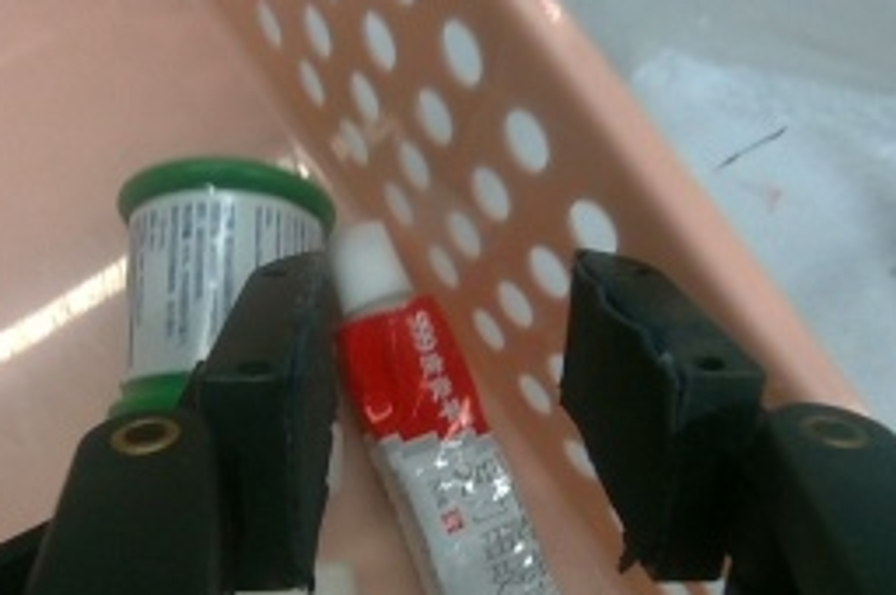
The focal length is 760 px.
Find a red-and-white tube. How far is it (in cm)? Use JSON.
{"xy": [456, 484], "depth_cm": 14.3}
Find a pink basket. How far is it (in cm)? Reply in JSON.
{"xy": [649, 243], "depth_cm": 9.1}
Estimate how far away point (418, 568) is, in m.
0.150
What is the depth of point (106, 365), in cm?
15.2
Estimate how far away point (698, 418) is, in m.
0.063
